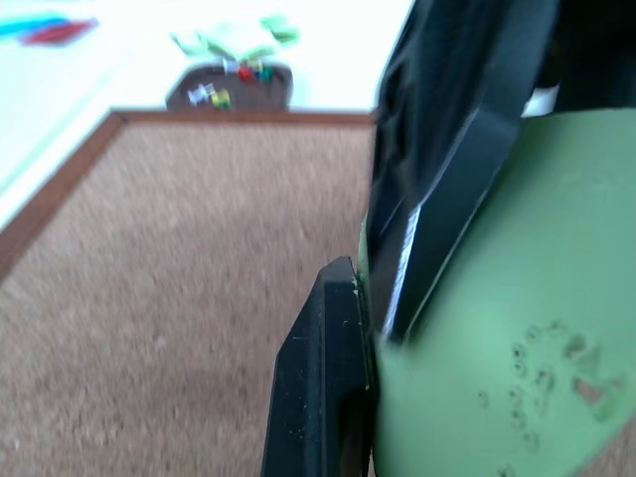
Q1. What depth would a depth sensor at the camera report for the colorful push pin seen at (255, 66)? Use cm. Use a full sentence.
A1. Relative to the camera, the colorful push pin seen at (255, 66) sits at a depth of 31.0 centimeters.

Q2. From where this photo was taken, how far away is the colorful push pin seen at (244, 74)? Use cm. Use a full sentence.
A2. The colorful push pin seen at (244, 74) appears at a camera distance of 30.3 centimeters.

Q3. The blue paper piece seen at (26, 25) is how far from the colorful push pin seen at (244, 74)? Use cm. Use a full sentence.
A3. The distance of the colorful push pin seen at (244, 74) from the blue paper piece seen at (26, 25) is about 27.6 centimeters.

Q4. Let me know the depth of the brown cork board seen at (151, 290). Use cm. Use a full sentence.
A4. From the viewpoint of this photo, the brown cork board seen at (151, 290) is 16.3 centimeters away.

